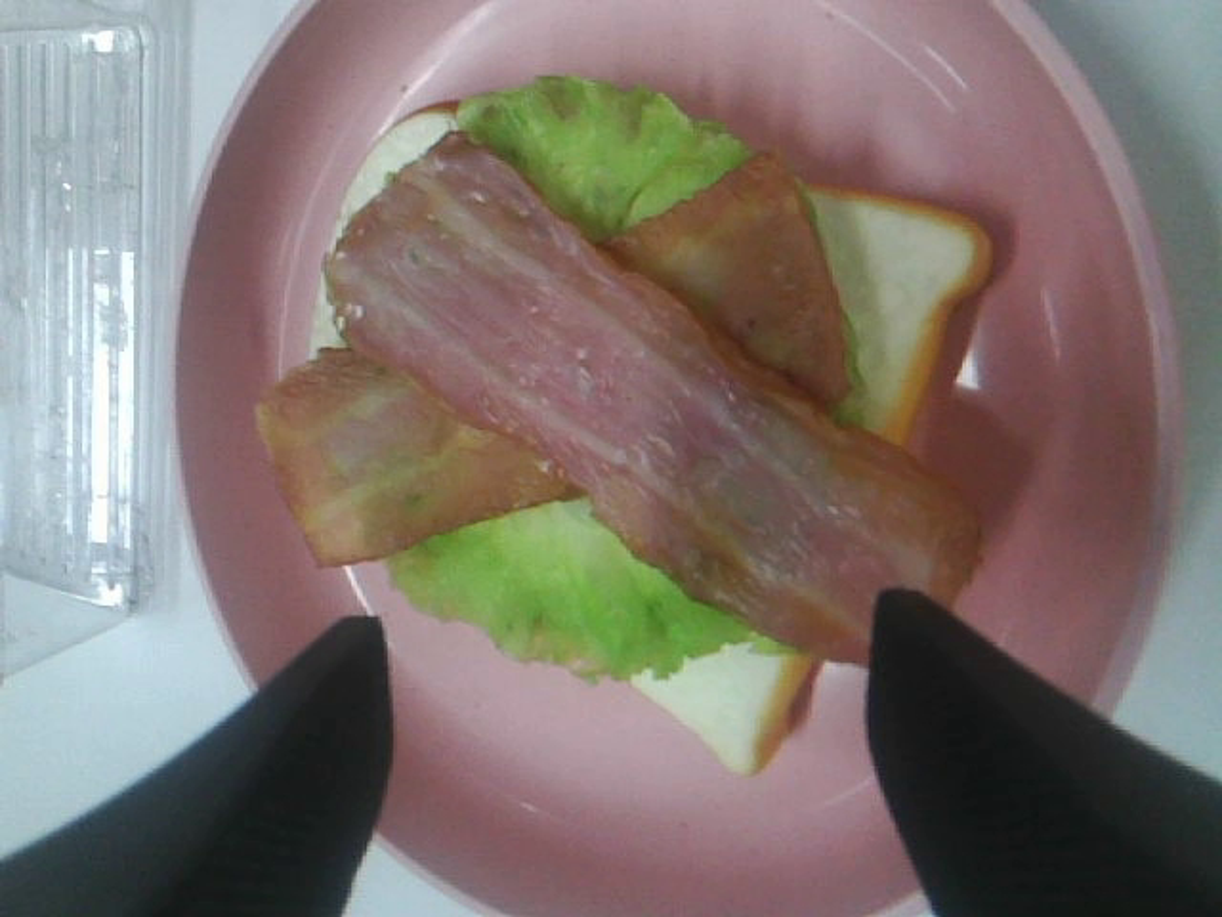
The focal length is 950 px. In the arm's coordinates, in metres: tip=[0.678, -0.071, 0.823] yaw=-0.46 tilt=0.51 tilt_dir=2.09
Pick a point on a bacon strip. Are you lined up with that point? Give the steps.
Bacon strip: at (783, 514)
Going straight down, the gripper lands at: (720, 586)
Error right in the image ≈ 0.011 m
Error up in the image ≈ 0.013 m
Image right, in the arm's axes = (cos(yaw), sin(yaw)) = (cos(-0.46), sin(-0.46)) = (0.896, -0.444)
Image up, in the arm's axes = (-sin(yaw), cos(yaw)) = (0.444, 0.896)
Move = error right · image right + error up · image up = 0.011 · (0.896, -0.444) + 0.013 · (0.444, 0.896) = (0.016, 0.007) m
Target = tip + move = (0.678, -0.071) + (0.016, 0.007) = (0.694, -0.064) m
Distance to move = √(0.016² + 0.007²) = 0.017 m
Lined up (within 0.02 m)? 0.017 < 0.02, so yes
